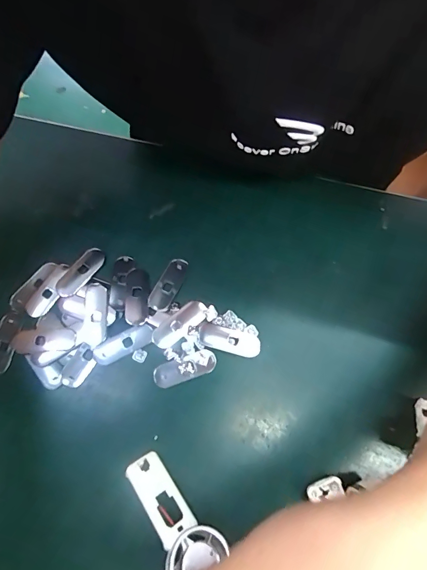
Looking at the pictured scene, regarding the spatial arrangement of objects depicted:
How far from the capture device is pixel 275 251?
33.0 centimetres

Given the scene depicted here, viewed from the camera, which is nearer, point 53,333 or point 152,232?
point 53,333

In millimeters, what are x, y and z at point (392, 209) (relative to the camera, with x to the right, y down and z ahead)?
(165, -70, 339)

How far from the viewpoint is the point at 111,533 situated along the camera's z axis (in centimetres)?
26.3

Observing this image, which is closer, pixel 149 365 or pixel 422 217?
pixel 149 365

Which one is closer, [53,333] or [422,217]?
[53,333]

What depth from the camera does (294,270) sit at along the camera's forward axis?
0.326 m

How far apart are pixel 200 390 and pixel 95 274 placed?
0.440ft

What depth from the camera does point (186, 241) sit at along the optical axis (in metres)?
0.331

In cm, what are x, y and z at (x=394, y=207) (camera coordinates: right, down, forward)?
(16.7, -7.1, 34.0)

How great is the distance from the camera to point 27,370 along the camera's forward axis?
0.295 meters

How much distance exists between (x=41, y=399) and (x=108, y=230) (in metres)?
0.153

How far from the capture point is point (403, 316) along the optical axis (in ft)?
1.042

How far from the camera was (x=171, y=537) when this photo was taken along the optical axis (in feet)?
0.774

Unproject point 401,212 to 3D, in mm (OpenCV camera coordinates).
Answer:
(172, -67, 339)

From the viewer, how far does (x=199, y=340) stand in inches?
11.80

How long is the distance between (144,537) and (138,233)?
0.787 ft

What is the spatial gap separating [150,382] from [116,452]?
5.6cm

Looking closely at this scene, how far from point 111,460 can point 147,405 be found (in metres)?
0.046

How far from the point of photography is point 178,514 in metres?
0.245

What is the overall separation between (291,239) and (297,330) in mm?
83
